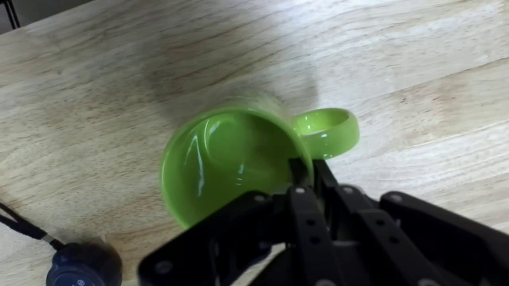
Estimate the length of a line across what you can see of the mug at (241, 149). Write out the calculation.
Real span ≈ 13.1 cm
Edge pixels: (160, 180), (347, 110)
Span in pixels = √((347 − 160)² + (180 − 110)²) = 200 px
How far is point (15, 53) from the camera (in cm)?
23.5
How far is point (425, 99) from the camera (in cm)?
24.5
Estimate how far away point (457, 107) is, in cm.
24.7
